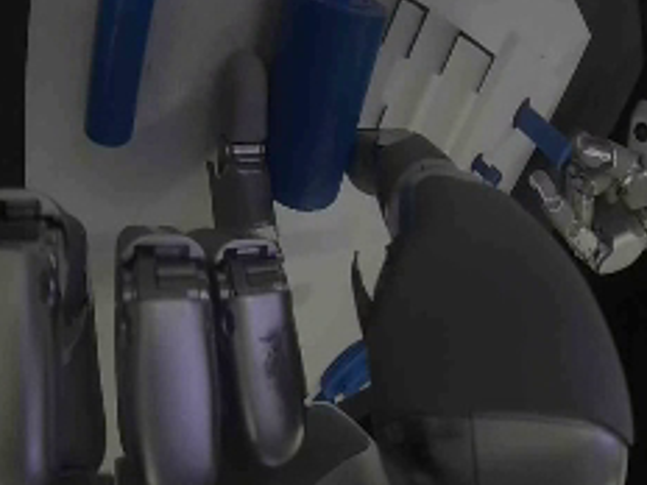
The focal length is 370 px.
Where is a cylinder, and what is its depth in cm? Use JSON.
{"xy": [330, 32], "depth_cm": 9.9}
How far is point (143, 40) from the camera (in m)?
0.087
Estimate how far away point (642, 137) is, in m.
0.273
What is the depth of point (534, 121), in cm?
22.7
